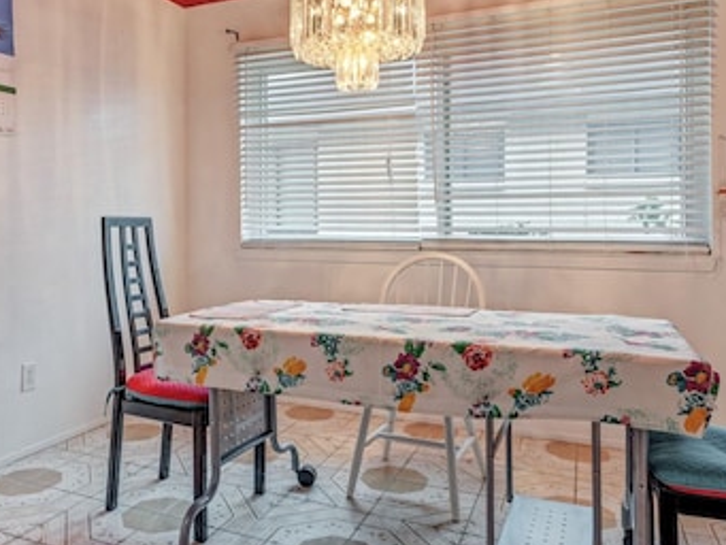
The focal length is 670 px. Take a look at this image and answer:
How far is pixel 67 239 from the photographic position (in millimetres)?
3071

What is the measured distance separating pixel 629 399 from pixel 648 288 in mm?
1732

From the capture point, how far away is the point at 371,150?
3.62m

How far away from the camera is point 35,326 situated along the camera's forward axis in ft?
9.58

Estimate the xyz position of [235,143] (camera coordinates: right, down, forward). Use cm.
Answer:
(-77, -78, 389)

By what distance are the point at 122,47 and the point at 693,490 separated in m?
3.14

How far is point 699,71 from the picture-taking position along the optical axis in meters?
3.08

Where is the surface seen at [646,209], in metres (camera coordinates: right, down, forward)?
(1.26, -0.30, 3.19)

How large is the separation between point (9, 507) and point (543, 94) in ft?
9.52

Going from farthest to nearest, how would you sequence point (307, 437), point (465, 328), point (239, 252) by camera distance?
point (239, 252), point (307, 437), point (465, 328)

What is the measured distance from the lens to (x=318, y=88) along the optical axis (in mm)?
3698

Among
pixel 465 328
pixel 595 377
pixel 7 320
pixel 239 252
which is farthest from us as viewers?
pixel 239 252

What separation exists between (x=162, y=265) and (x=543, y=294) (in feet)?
6.88

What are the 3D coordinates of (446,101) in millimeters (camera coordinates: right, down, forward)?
(415, -892, 3461)

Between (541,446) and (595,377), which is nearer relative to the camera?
(595,377)

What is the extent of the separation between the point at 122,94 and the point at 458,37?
70.5 inches

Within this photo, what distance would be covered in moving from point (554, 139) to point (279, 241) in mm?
1559

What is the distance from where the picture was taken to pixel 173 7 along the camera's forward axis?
12.5ft

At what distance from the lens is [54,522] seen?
228cm

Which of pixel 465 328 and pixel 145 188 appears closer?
pixel 465 328

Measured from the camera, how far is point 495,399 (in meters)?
1.71

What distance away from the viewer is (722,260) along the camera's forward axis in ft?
10.2
